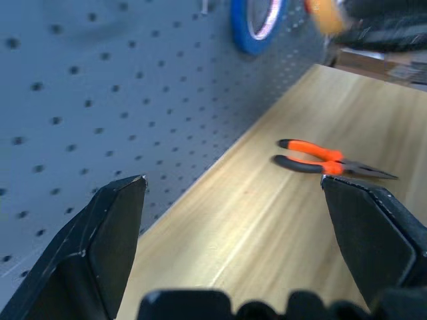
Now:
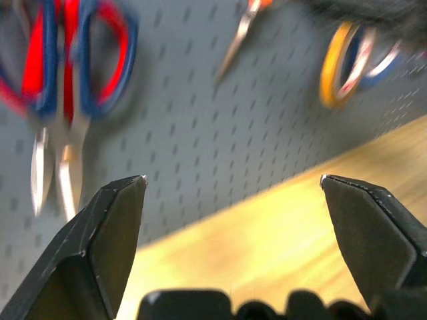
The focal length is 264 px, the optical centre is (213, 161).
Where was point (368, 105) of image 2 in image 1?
[263, 70]
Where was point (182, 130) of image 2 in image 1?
[24, 183]
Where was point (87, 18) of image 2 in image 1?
out of view
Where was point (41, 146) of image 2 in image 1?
out of view
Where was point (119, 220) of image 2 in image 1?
on the gripper
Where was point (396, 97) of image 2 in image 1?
[286, 54]
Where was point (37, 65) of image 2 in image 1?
out of view
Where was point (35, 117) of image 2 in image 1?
out of view
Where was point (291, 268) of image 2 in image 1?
[228, 286]
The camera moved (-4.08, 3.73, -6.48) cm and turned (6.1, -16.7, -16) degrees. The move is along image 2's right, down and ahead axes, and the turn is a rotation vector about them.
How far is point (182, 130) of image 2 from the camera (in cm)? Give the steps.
Same point in image 1: (24, 183)
Lens distortion: small
With the camera's turn undone = (24, 183) rotated by (-6.1, 16.7, 16) degrees = (119, 170)
Shift in x = 119 - 182 = -63 px
Pixels from centre = 119 - 213 = -94 px
Depth = (focal length × move right - pixels from centre × move ahead) / shift = (264 × (-4.08) - (-94) × (-6.48)) / (-63) = (-1077.12 - 609.12) / (-63) = -1686.24 / (-63) = 26.8 cm
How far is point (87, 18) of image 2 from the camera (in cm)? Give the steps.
Same point in image 1: out of view, so can't triangulate
Estimated depth ≈ 15.5 cm
